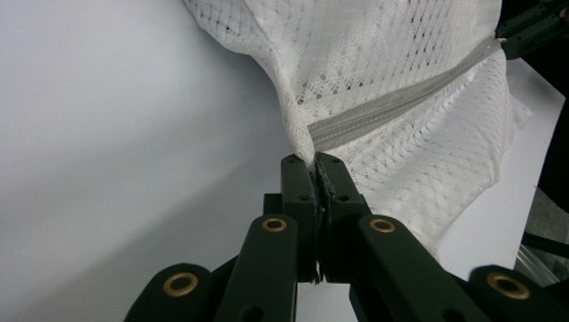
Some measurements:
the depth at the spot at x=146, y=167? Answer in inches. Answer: 5.0 inches
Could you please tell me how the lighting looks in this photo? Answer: Dim, with soft shadows
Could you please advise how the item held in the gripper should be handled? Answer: Gently, to avoid snagging the mesh
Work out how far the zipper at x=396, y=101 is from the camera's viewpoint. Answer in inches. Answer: 7.6 inches
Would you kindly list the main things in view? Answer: A white mesh fabric item with a zipper, black gripper fingers, another dark gripper at the upper right, and a pale table surface.
